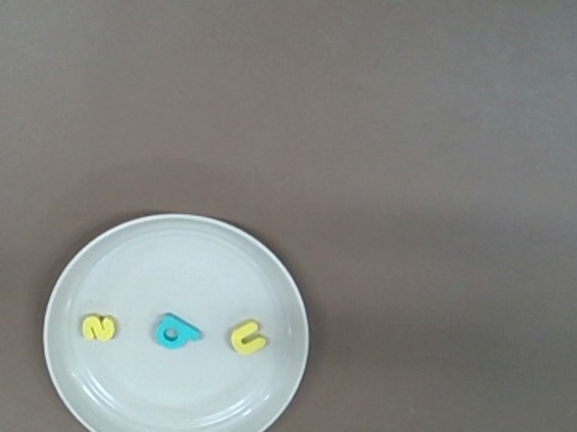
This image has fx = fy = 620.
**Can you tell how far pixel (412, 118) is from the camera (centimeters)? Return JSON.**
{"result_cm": 46.3}

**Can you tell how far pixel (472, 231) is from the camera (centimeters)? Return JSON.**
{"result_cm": 48.5}

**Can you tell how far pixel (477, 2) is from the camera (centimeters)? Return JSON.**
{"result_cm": 45.2}

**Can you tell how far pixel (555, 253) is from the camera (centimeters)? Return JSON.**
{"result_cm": 49.7}

